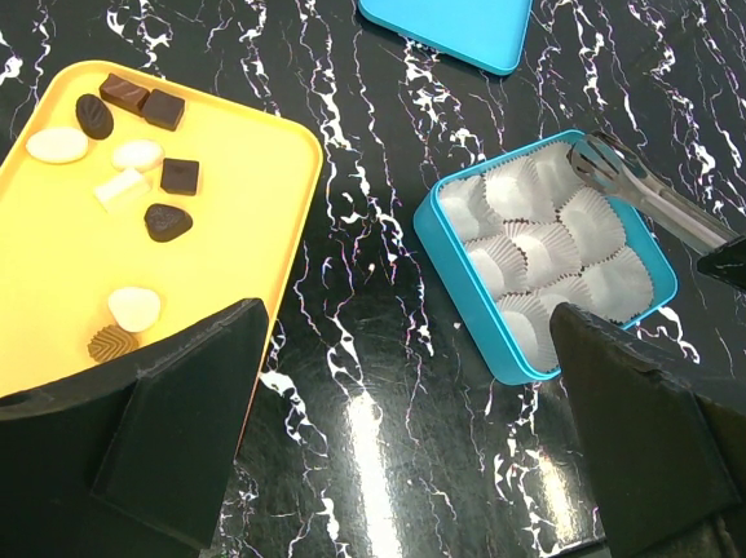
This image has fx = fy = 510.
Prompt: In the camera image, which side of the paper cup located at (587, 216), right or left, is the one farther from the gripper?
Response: right

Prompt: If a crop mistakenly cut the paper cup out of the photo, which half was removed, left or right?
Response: right

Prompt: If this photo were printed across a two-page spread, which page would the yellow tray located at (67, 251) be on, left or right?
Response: left

